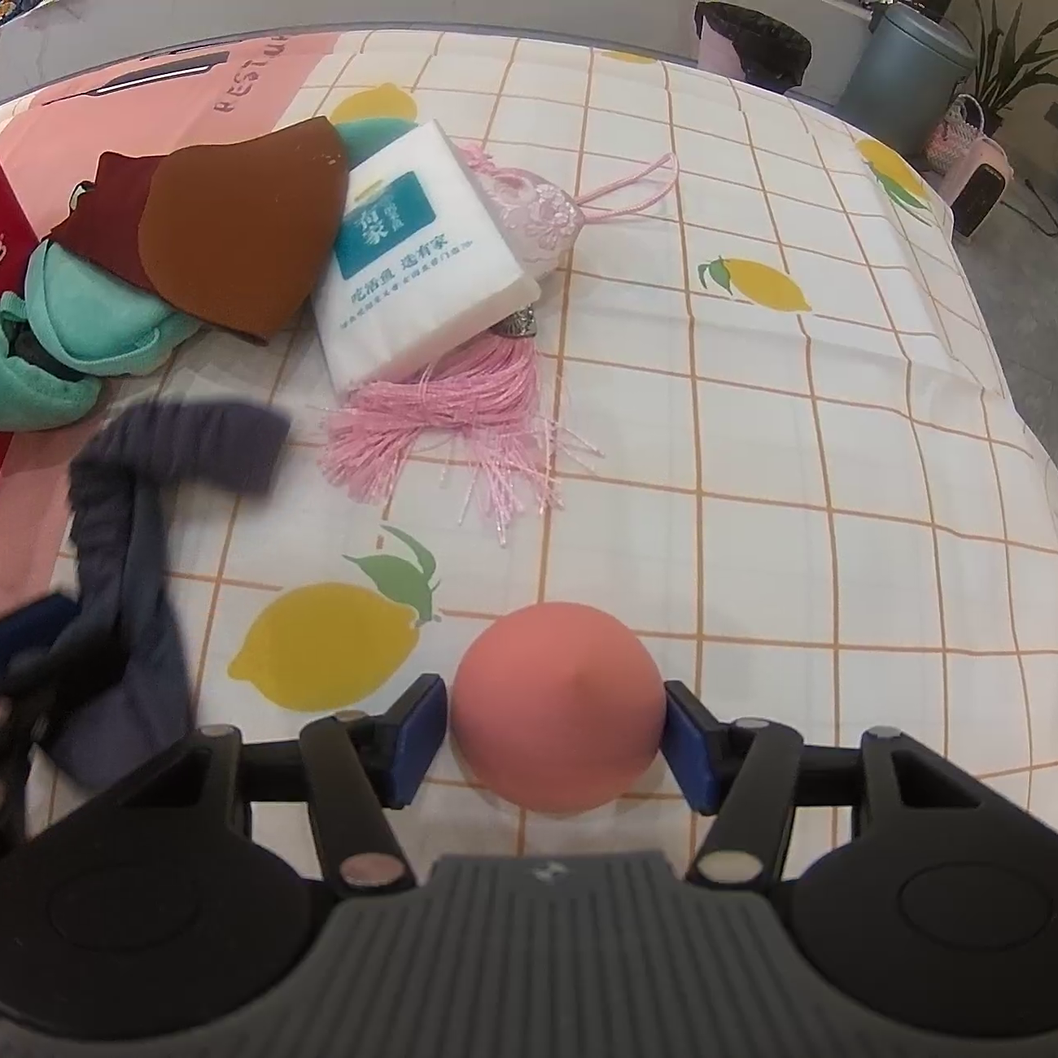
> Tell me the distance between the camera and the white tissue pack at pixel (x=417, y=261). Report lengths in cm. Answer in JSON.
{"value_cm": 17.5}
> Determine whether the pink egg-shaped sponge at pixel (x=559, y=717) is wider than 10 cm. Answer in JSON.
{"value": false}
> How far would I have to move to get from the pink egg-shaped sponge at pixel (x=559, y=717) to the lemon-print tablecloth at pixel (x=807, y=489) in a straight line, in cm? Answer in JSON.
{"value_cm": 13.1}
> The pink tasselled sachet at pixel (x=441, y=424) and the pink egg-shaped sponge at pixel (x=559, y=717): which of them is farther from the lens? Answer in JSON.
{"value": "pink tasselled sachet"}
